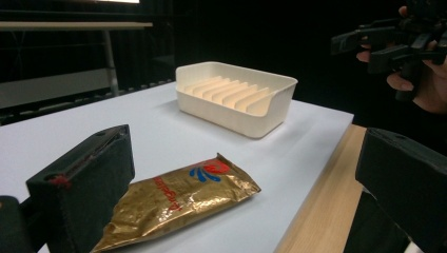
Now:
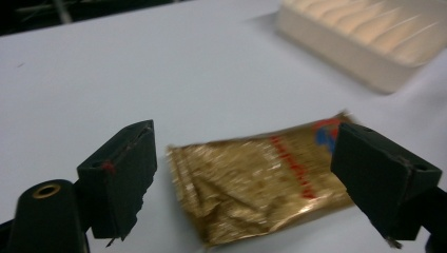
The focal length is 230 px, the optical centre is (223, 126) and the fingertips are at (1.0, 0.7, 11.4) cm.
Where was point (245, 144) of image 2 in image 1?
[134, 185]
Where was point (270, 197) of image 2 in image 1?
[144, 214]
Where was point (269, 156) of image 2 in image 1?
[149, 189]
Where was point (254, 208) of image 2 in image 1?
[131, 224]
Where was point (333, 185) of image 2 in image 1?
[196, 198]
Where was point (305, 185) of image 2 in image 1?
[172, 202]
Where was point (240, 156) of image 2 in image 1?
[128, 193]
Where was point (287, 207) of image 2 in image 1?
[156, 218]
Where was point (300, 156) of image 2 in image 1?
[174, 185]
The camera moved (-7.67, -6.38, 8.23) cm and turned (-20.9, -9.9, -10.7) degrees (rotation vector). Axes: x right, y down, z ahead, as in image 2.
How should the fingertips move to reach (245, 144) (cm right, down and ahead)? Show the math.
Match in image 1: (134, 185)
Lens distortion: small
Corrected for the turn = (134, 185) rotated by (20.9, 9.9, 10.7) degrees = (177, 86)
Disparity in x = 177 - 245 = -68 px
Pixels from centre = 177 - 223 = -46 px
Depth = (focal length * move right - pixels from centre * move ahead) / disparity = (230 * (-7.67) - (-46) * 8.23) / (-68) = (-1764.1 - (-378.58)) / (-68) = -1385.52 / (-68) = 20.4 cm
Right of the camera = (x - centre x) * depth / focal length = (245 - 223) * 20.4 / 230 = 2.0 cm
Down from the camera = (y - centre y) * depth / focal length = (144 - 126) * 20.4 / 230 = 1.6 cm
Offset = (right, down, depth) - fingertips = (2.0, 1.6, 20.4) - (1.0, 0.7, 11.4) = (1.0, 0.9, 9.0) cm
Would the fingertips close on that exact spot? no
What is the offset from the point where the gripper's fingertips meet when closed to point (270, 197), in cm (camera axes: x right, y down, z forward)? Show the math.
Match in image 1: (144, 214)
Lens distortion: small
Corrected for the turn = (144, 214) rotated by (20.9, 9.9, 10.7) degrees = (184, 114)
Disparity in x = 184 - 270 = -86 px
Pixels from centre = 184 - 223 = -39 px
Depth = (focal length * move right - pixels from centre * move ahead) / disparity = (230 * (-7.67) - (-39) * 8.23) / (-86) = (-1764.1 - (-320.97)) / (-86) = -1443.13 / (-86) = 16.8 cm
Right of the camera = (x - centre x) * depth / focal length = (270 - 223) * 16.8 / 230 = 3.4 cm
Down from the camera = (y - centre y) * depth / focal length = (197 - 126) * 16.8 / 230 = 5.2 cm
Offset = (right, down, depth) - fingertips = (3.4, 5.2, 16.8) - (1.0, 0.7, 11.4) = (2.4, 4.5, 5.4) cm
Would the fingertips close on that exact spot? no
